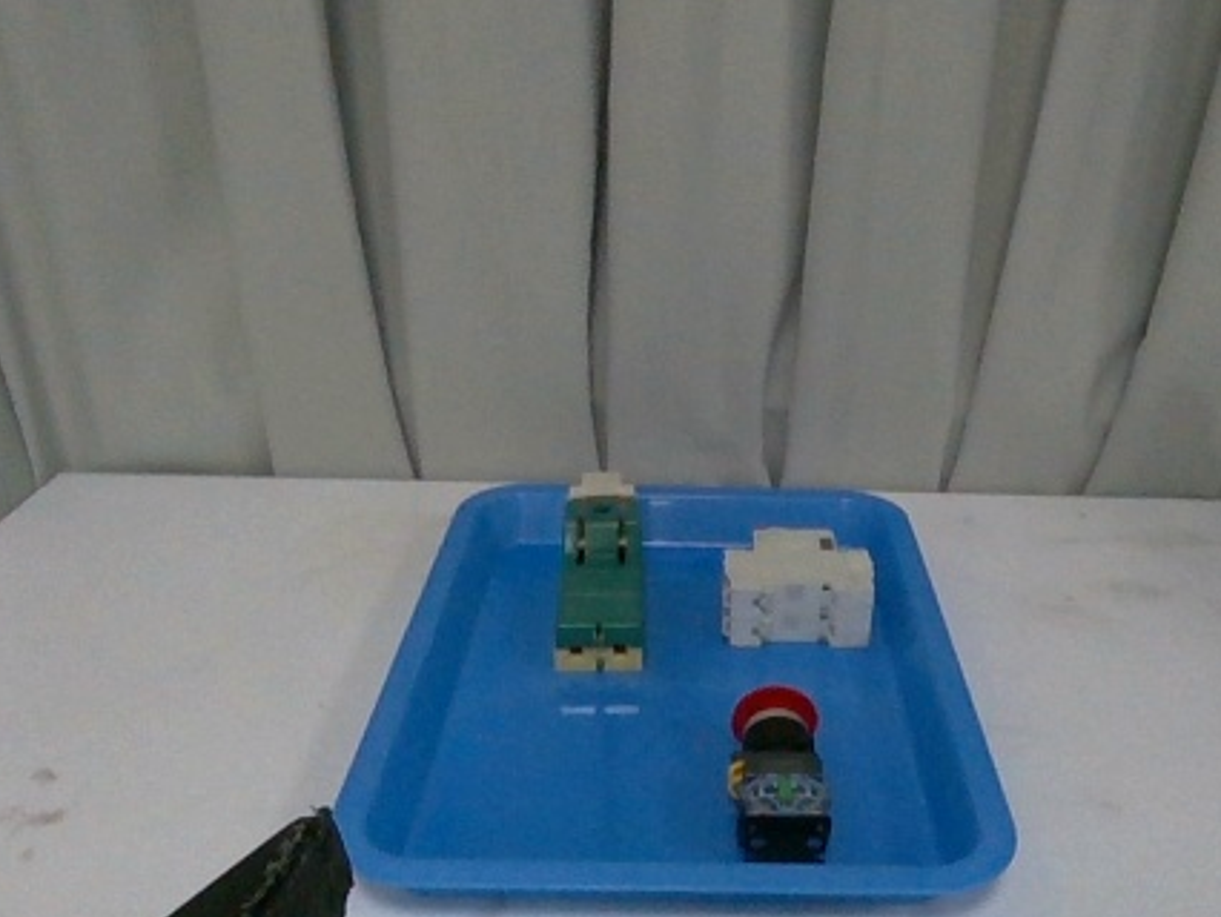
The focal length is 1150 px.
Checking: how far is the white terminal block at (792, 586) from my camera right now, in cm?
Roughly 58.0 cm from the viewpoint.

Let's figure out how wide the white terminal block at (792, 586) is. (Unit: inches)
It's about 3.0 in across.

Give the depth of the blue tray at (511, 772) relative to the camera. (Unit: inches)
It's roughly 20.0 in from the lens.

